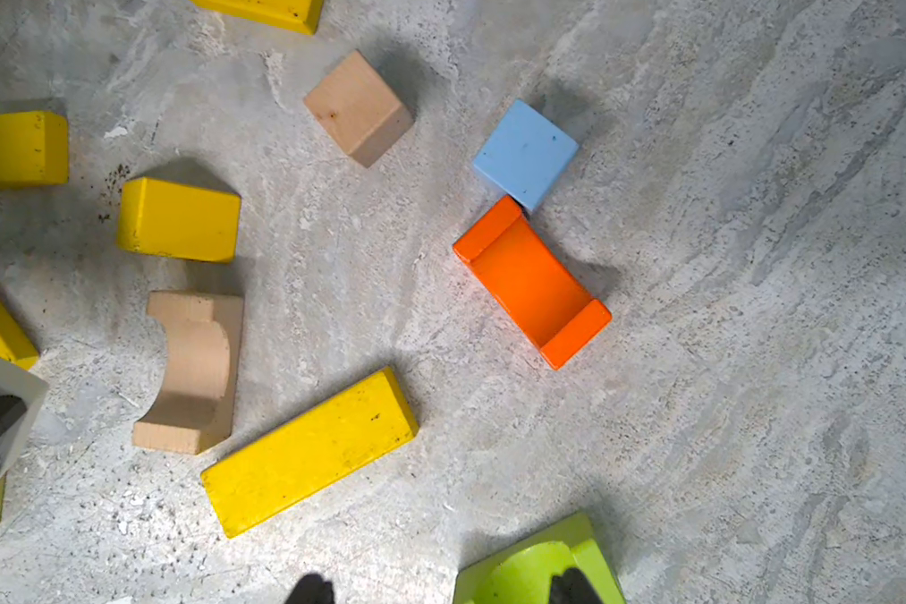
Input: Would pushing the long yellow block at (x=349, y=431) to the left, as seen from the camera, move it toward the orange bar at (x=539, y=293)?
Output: No.
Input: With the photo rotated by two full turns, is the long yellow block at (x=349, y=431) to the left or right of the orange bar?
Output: Left.
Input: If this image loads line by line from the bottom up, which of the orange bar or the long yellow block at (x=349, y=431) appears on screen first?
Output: The long yellow block.
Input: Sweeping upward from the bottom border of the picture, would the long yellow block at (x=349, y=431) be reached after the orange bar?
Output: No.
